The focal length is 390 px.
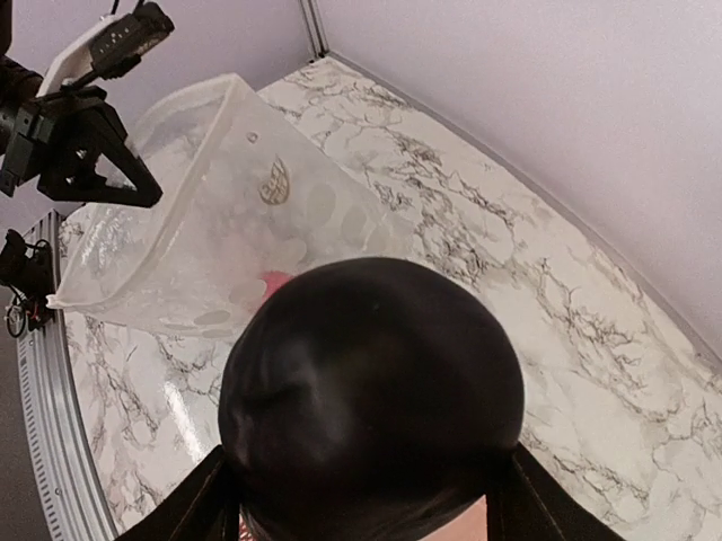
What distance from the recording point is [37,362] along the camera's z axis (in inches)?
19.31

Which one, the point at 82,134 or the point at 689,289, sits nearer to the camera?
the point at 82,134

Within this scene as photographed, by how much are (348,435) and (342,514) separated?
0.018m

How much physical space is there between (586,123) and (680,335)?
280mm

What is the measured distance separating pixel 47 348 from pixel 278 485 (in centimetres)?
66.6

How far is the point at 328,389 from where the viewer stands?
0.223 feet

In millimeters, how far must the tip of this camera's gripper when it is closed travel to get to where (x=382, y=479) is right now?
31

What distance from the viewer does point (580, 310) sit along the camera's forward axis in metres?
0.395

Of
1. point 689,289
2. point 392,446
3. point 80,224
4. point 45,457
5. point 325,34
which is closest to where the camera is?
point 392,446

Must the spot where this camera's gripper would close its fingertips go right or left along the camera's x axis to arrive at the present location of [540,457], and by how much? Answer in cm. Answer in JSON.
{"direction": "right", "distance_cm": 18.8}

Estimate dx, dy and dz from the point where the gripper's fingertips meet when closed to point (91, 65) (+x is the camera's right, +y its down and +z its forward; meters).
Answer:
(-0.161, -0.175, 0.086)

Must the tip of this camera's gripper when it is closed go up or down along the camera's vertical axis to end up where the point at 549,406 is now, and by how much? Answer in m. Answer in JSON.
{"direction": "down", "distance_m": 0.092}

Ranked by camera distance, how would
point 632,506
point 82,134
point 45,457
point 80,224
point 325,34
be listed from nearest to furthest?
point 82,134, point 632,506, point 45,457, point 80,224, point 325,34

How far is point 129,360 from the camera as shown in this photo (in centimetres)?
46.7

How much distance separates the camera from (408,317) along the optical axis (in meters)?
0.075

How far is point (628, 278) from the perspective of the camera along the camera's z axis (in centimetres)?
40.0

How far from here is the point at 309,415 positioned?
6.8 cm

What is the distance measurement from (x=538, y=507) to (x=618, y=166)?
437 mm

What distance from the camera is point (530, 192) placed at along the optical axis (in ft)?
1.619

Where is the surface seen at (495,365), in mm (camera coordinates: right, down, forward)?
(31, 21, 77)

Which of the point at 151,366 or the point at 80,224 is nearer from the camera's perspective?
the point at 151,366

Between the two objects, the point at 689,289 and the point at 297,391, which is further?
the point at 689,289

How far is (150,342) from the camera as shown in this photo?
0.475 metres

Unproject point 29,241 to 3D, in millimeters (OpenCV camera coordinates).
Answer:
(-731, -58, 672)

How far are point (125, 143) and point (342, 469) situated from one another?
0.824 feet

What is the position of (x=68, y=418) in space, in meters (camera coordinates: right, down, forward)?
(-0.413, 0.221, 0.433)

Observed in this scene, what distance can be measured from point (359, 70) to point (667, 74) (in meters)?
0.596
